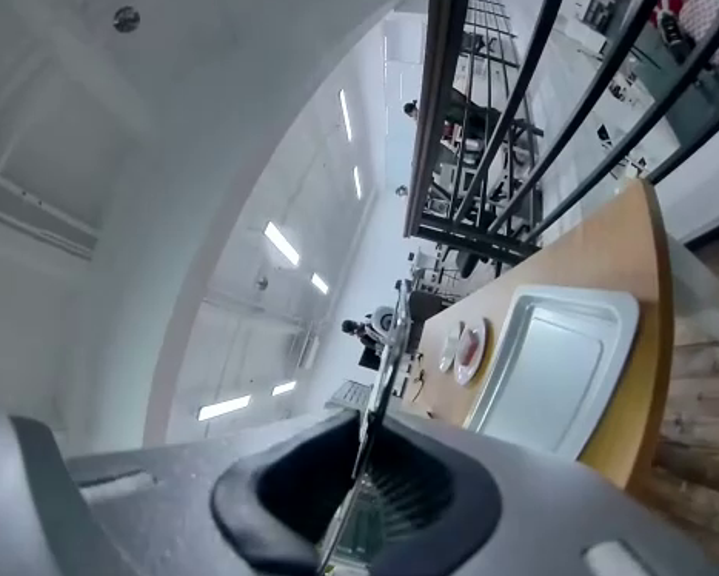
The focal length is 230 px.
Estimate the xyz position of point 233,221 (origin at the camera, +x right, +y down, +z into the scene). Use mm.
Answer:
(-909, -488, 1541)

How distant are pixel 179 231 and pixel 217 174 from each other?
1.576ft

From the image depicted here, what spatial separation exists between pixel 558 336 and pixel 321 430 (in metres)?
0.29

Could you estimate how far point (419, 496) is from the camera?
0.07 meters

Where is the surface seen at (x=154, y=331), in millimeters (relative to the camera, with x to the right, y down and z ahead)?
(-1303, 266, 1191)

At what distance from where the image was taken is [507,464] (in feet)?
0.17

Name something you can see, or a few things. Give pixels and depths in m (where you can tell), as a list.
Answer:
- tray (555,364): 0.211 m
- rack (388,358)

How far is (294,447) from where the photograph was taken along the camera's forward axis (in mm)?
64

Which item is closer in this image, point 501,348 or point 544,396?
point 544,396

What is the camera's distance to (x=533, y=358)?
0.26 metres

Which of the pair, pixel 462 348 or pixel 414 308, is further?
pixel 414 308

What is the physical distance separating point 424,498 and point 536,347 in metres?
0.29

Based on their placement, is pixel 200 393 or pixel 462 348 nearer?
pixel 462 348

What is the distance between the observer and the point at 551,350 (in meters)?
0.23

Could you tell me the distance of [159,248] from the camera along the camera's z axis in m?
1.33

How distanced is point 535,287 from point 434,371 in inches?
21.66

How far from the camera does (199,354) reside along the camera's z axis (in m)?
2.94

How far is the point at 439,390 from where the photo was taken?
24.65 inches
